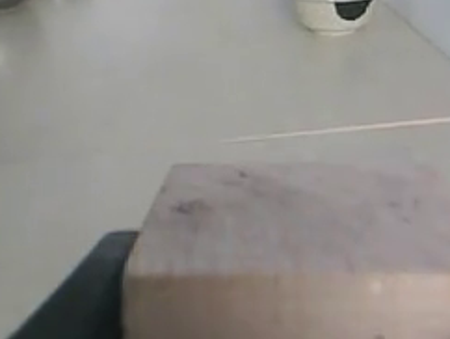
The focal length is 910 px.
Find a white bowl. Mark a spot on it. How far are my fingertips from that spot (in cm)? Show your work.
Where the fingertips would meet: at (304, 300), depth: about 12.0 cm
White bowl: at (335, 4), depth: about 112.1 cm
Ahead = object depth - fingertip depth = 112.1 - 12.0 = 100.1 cm
Right of the fingertips: about 5.1 cm
Down from the fingertips: about -8.0 cm
Distance = sqrt(ahead^2 + right^2 + down^2) = sqrt(100.1^2 + 5.1^2 + (-8.0)^2) = 100.5 cm
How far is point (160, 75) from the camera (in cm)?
102.4
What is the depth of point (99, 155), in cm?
83.6
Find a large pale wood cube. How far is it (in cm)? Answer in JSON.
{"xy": [309, 302], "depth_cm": 9.2}
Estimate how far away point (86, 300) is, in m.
0.093
